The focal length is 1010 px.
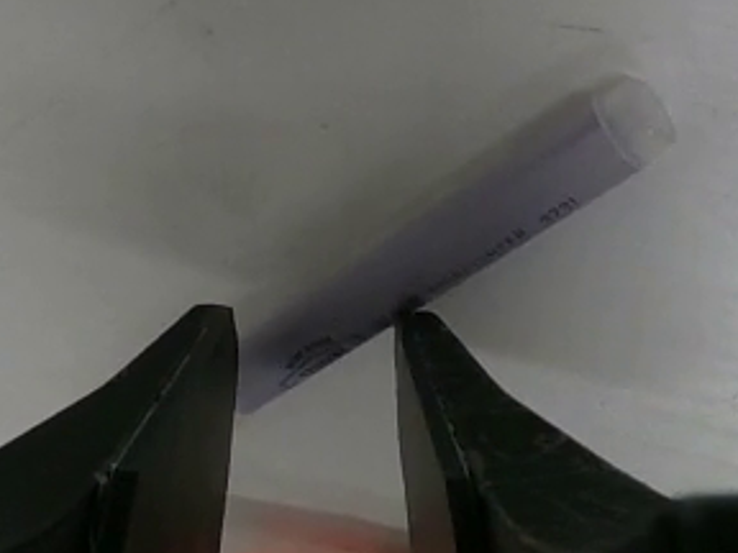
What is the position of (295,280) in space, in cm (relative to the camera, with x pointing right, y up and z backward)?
(-1.2, 0.0, -16.0)

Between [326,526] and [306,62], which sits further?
[326,526]

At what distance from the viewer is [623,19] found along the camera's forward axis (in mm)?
128

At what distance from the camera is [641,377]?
14.8cm

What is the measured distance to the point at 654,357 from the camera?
146 millimetres

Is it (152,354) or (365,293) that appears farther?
(365,293)

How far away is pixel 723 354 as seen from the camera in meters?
0.143

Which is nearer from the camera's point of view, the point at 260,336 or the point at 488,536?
the point at 488,536

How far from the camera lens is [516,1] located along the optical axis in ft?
0.430

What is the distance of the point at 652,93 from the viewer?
131 mm

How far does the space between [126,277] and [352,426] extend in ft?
0.150

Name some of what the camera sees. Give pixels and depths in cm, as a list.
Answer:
- grey-blue pen (524,206): 13.7 cm

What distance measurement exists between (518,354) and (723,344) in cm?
2.9

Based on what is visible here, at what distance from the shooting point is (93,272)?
0.172 meters

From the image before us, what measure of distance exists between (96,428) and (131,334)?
0.265ft

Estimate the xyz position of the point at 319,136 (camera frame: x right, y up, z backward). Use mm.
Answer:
(-7, 21, -148)

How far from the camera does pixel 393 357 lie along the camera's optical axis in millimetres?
160

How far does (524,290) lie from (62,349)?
8.6cm
